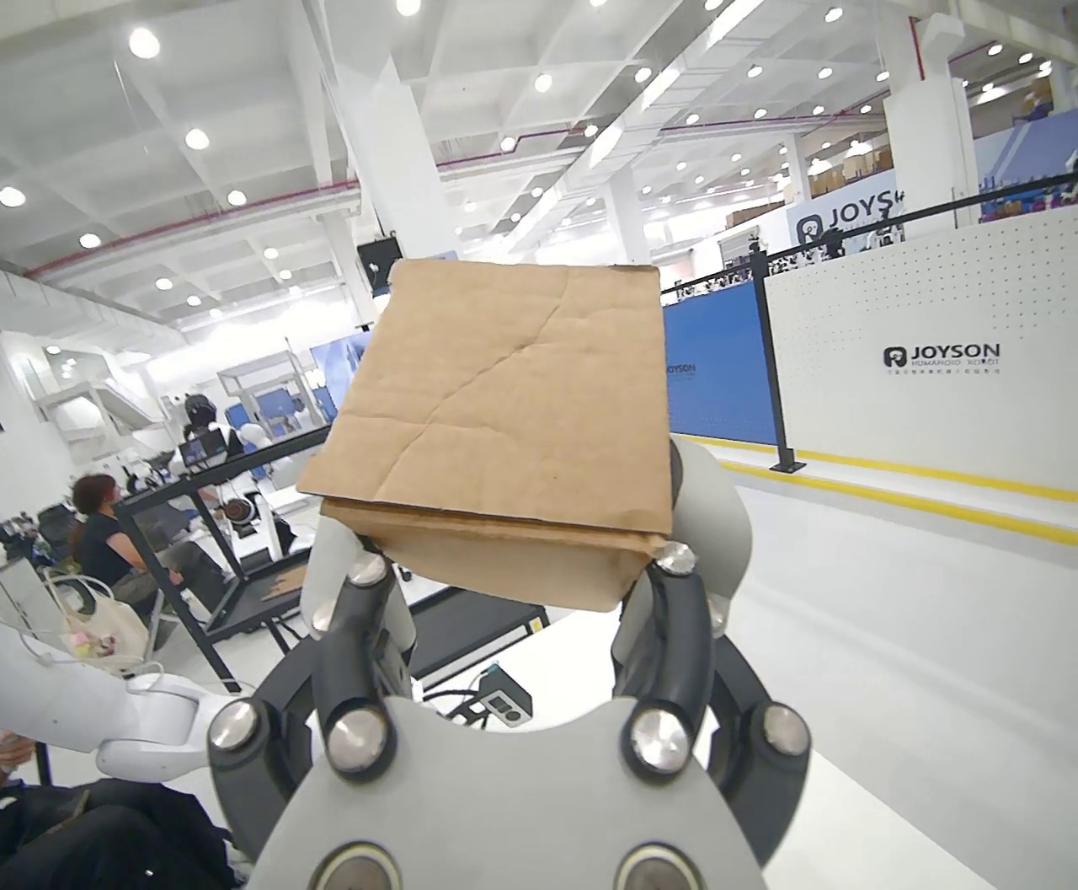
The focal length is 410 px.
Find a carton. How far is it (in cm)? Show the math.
Location: (513, 405)
Edge pixels: (331, 431), (670, 439)
Size in pixels = √((670 - 331)² + (439 - 431)²) = 339 px
True size ≈ 7.9 cm
Distance = focal length · true size / size in pixels = 410 · 7.9 / 339 = 9.6 cm
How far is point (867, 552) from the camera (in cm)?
132.5
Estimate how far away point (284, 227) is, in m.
4.481
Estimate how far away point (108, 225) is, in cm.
364.1
